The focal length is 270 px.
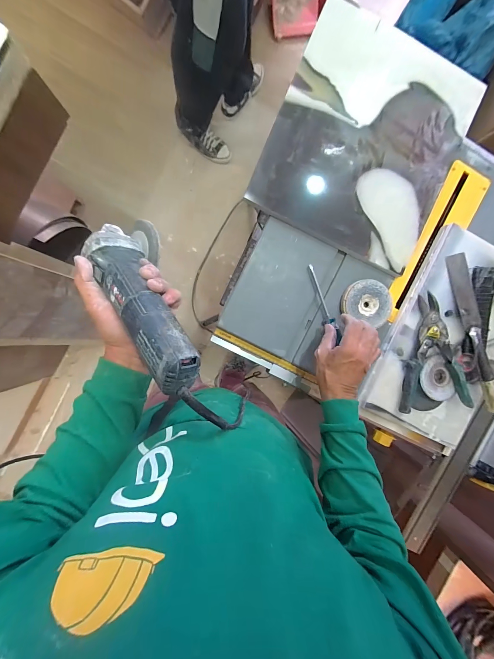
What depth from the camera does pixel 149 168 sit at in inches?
55.57

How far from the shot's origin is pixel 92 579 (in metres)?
0.170

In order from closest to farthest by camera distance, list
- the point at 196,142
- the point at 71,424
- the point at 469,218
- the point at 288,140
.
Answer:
the point at 71,424 < the point at 288,140 < the point at 469,218 < the point at 196,142

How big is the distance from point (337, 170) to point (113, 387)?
1.798 ft

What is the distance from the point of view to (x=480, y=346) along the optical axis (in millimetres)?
537

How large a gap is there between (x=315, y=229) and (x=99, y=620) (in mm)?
587

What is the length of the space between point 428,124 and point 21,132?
2.968 ft

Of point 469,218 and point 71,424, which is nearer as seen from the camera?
point 71,424

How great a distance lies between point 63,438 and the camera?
332 millimetres

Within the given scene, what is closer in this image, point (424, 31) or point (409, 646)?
point (409, 646)

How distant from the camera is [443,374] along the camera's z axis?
1.779 ft

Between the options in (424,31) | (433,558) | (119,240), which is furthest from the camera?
(424,31)

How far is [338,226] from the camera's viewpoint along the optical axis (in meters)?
0.550

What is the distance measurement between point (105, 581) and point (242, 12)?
4.128 ft

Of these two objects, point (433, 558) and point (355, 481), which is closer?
point (355, 481)

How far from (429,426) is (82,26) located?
2082 mm

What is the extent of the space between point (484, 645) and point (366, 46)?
4.515ft

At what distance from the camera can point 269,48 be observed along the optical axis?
1383mm

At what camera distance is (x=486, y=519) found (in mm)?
979

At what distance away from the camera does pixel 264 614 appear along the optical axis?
237 mm

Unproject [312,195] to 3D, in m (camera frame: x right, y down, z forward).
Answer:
(0.128, -0.258, 0.536)

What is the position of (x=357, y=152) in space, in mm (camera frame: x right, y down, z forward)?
(212, -337, 533)

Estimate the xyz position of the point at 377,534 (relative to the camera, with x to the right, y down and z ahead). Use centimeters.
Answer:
(17.3, 27.2, 34.6)
